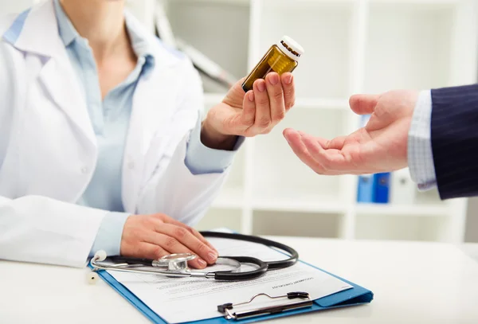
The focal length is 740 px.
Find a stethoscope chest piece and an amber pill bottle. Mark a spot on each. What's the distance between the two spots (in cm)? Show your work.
Stethoscope chest piece: pixel (175, 262), depth: about 100.7 cm
Amber pill bottle: pixel (276, 61), depth: about 102.4 cm
Gap across the image: about 30.7 cm
Depth gap = 102.4 - 100.7 = 1.7 cm
Straight-line distance = sqrt(gap across the image^2 + depth gap^2) = sqrt(30.7^2 + 1.7^2) = 30.7 cm
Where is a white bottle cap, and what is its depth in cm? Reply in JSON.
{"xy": [291, 48], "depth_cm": 100.7}
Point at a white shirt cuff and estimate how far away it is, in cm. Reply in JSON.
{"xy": [421, 144], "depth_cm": 88.1}
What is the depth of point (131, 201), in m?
1.373
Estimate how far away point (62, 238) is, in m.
1.083
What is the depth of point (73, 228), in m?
1.100
